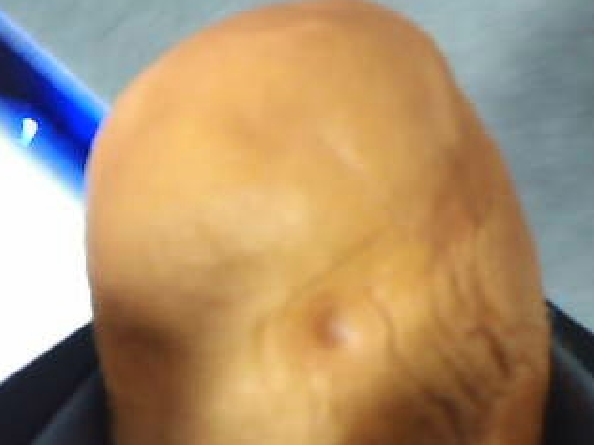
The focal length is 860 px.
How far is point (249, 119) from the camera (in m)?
0.09
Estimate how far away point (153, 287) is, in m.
0.09
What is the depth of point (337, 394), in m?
0.09
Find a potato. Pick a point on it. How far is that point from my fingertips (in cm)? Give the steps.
Where the fingertips would meet: pixel (346, 312), depth: about 13.4 cm
Potato: pixel (316, 358), depth: about 8.6 cm
Forward = object depth - fingertip depth = 8.6 - 13.4 = -4.8 cm
Right of the fingertips: about -0.3 cm
Down from the fingertips: about -0.5 cm
Total distance = sqrt(forward^2 + right^2 + down^2) = sqrt((-4.8)^2 + (-0.3)^2 + (-0.5)^2) = 4.8 cm
